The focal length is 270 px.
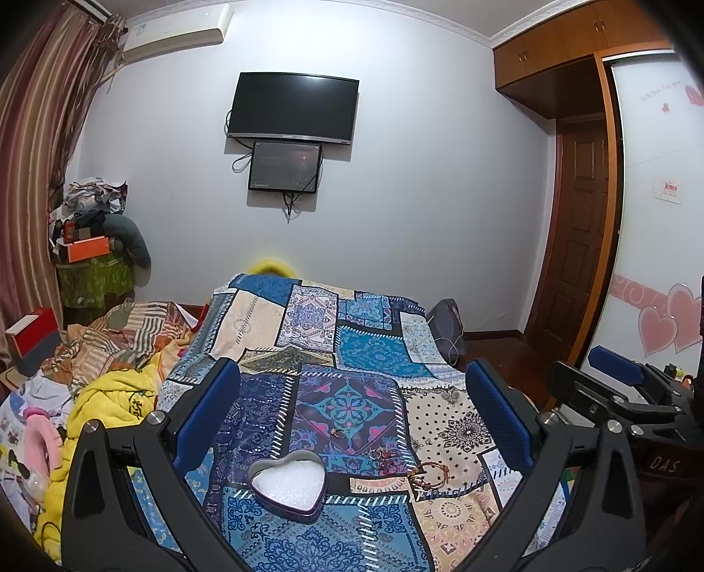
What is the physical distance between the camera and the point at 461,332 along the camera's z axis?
1.681 m

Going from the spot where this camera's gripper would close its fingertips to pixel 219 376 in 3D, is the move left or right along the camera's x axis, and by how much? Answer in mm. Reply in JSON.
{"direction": "left", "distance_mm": 52}

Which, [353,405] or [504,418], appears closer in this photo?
[504,418]

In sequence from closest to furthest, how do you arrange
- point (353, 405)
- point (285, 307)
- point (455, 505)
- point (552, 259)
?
point (455, 505) → point (353, 405) → point (285, 307) → point (552, 259)

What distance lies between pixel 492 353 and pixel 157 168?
107.61 inches

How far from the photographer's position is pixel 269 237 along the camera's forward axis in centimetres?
155.0

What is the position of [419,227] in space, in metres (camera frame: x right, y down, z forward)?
(0.431, -0.361, 1.690)

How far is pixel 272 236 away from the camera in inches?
61.12

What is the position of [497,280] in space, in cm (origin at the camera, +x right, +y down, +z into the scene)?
(114.1, -2.8, 193.0)

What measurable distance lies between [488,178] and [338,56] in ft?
4.363

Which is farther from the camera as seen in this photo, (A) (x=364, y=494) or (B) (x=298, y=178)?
(B) (x=298, y=178)

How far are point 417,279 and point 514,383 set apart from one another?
102.0 cm

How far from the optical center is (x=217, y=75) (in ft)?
3.813

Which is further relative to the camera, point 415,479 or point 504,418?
point 415,479

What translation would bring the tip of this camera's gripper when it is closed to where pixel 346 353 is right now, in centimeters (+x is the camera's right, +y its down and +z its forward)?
(-1.9, 16.1, 61.6)

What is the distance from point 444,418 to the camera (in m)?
0.447

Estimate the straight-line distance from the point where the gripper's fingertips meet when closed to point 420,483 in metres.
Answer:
0.312

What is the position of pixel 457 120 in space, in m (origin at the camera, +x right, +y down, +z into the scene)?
(0.717, -1.119, 1.511)

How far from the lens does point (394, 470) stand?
0.325 metres

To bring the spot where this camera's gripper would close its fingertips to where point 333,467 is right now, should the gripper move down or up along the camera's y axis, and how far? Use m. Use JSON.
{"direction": "down", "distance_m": 0.223}

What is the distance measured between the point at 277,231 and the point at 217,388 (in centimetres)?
155.4

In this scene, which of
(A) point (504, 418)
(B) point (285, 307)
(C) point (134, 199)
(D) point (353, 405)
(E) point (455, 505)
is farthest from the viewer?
(C) point (134, 199)

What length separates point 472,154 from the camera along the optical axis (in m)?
1.600

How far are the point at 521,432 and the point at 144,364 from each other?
3.230ft

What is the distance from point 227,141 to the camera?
52.25 inches

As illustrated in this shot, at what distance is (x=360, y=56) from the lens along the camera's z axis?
1282 mm

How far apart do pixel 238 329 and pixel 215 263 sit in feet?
3.338
